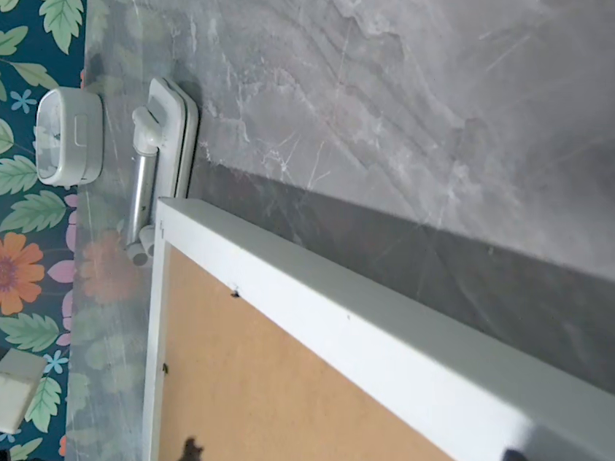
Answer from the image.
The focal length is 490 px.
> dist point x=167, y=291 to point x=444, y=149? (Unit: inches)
Approximately 7.9 inches.
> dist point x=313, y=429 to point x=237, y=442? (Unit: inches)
Approximately 2.5 inches.
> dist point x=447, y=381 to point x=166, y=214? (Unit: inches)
Approximately 8.2 inches.
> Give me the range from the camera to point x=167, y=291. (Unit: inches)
Roughly 11.5 inches.
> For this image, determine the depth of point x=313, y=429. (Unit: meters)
Somewhere near 0.173 meters.
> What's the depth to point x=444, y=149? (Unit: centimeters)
That's 14.2 centimeters.
